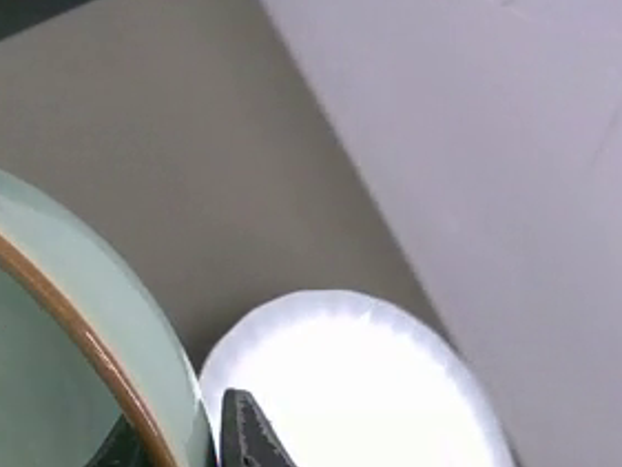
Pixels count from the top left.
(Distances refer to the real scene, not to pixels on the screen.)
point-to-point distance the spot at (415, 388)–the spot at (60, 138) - 0.23 m.
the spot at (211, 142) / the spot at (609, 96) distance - 0.22 m.
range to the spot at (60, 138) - 0.45 m.
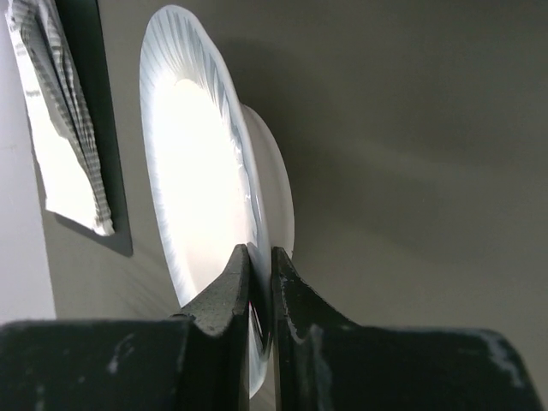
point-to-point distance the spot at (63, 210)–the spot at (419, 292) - 0.46 m.
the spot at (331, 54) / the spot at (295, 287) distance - 0.14 m.
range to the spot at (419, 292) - 0.18 m.
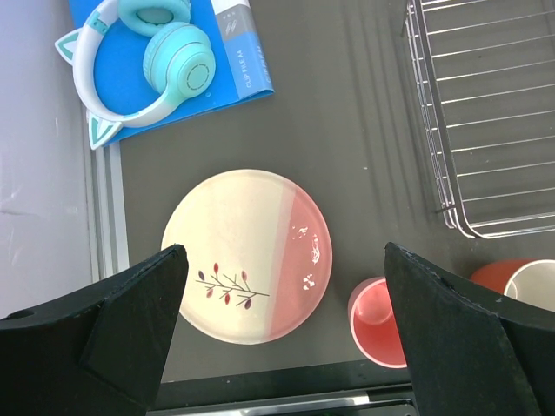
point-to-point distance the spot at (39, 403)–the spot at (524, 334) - 0.09 m.
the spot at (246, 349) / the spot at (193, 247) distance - 0.14 m.
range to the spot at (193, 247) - 0.42 m.
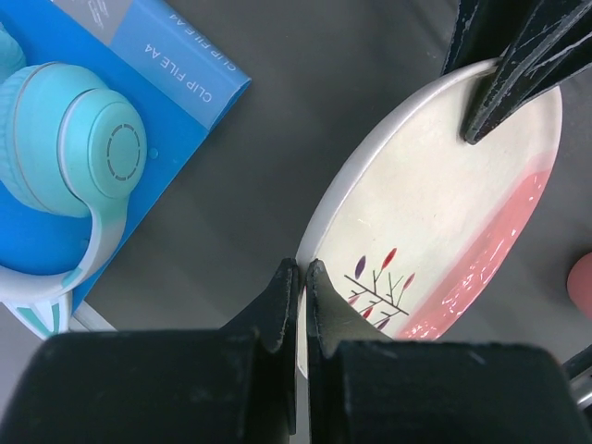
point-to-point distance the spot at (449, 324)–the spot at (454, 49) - 0.19 m.
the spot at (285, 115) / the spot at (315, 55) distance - 0.05 m.
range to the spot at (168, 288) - 0.29 m.
